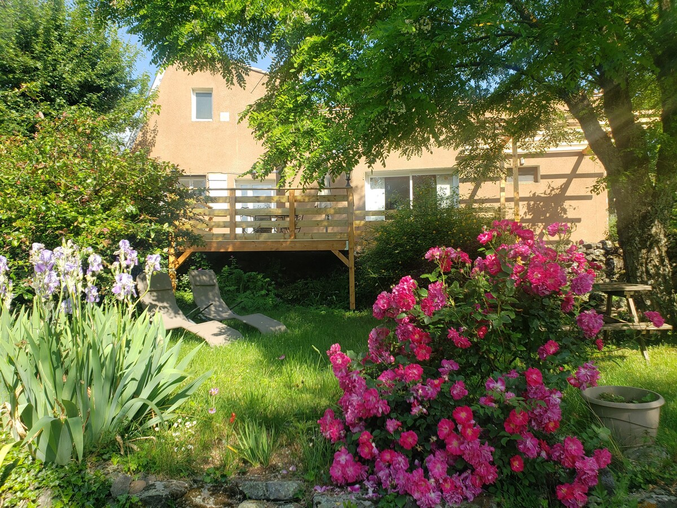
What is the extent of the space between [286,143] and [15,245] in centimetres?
355

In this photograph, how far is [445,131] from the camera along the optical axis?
24.5 ft

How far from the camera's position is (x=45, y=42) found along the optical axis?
13.6 m

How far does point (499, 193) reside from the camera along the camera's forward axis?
13.2m

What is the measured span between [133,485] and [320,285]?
28.6 feet

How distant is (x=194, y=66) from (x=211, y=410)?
970 centimetres

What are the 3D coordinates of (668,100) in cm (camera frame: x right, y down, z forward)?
(402, -187, 551)

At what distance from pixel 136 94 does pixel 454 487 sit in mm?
16452

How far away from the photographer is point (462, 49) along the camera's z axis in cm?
461

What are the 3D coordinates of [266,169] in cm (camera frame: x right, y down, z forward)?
(-97, -113, 603)

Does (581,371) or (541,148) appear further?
(541,148)

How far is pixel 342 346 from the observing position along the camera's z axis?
5.70 m

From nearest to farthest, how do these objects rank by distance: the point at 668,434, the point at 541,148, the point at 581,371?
1. the point at 581,371
2. the point at 668,434
3. the point at 541,148

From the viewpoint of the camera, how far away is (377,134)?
16.7 feet

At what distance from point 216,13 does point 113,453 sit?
22.2ft

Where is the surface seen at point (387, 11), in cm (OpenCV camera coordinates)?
(57, -280, 522)

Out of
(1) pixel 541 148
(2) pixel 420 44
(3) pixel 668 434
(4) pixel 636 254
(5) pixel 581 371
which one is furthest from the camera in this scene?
(1) pixel 541 148

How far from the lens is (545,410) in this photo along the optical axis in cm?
239

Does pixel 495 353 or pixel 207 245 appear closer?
pixel 495 353

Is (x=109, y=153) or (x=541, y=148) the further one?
(x=541, y=148)

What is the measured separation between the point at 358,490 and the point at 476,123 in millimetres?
6369

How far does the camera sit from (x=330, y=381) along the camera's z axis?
408 centimetres

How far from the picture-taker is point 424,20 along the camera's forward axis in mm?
4102
